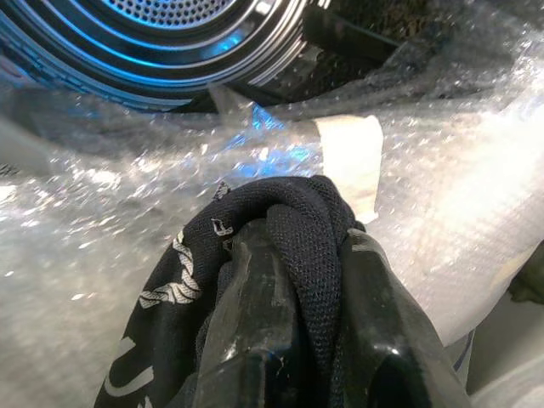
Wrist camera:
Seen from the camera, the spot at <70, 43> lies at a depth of 55.6 cm.
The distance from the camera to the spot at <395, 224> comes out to 19.7 cm.
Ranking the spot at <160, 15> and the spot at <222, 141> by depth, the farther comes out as the spot at <160, 15>.
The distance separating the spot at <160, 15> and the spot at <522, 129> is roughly 60.5 cm.
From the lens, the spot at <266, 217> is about 8.3 cm away.
